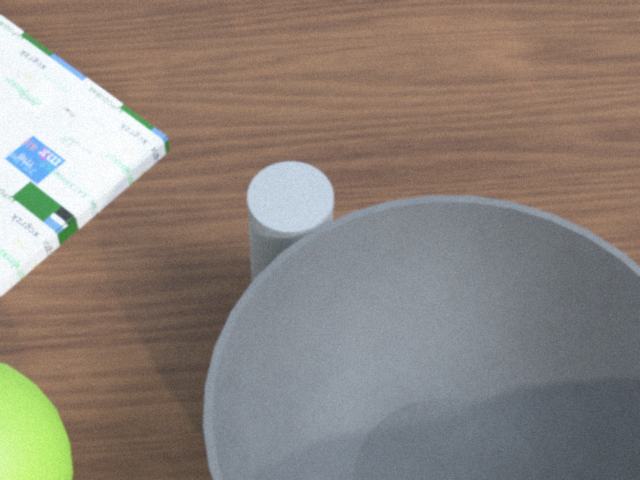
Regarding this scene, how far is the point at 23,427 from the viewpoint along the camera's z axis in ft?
1.556

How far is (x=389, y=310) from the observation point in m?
0.548

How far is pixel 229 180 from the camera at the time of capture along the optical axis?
2.000 ft

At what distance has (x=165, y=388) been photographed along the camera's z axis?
0.555m

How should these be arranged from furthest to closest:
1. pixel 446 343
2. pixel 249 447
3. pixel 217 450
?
pixel 446 343, pixel 249 447, pixel 217 450

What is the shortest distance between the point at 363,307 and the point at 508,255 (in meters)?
0.058

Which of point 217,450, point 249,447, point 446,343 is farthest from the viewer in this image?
point 446,343

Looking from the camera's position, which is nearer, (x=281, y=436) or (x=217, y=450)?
(x=217, y=450)

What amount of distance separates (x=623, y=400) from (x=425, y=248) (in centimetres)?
9.1

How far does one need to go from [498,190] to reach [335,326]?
110 millimetres

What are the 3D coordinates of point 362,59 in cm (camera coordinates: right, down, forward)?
(1.9, -8.1, 64.7)

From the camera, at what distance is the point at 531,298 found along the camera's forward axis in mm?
543

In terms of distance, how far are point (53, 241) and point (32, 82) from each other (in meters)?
0.082

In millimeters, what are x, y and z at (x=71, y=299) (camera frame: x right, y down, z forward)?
(-99, 24, 577)

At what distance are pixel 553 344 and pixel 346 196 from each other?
0.114 meters

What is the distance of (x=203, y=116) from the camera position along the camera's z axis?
0.628 meters

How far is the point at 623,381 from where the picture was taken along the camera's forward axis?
0.526 m

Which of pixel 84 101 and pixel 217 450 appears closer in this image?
pixel 217 450

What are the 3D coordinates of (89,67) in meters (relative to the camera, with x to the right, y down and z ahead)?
(-0.102, -0.077, 0.643)

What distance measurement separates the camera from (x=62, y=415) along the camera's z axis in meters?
0.548

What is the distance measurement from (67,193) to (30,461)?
0.153 metres

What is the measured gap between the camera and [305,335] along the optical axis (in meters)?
0.534
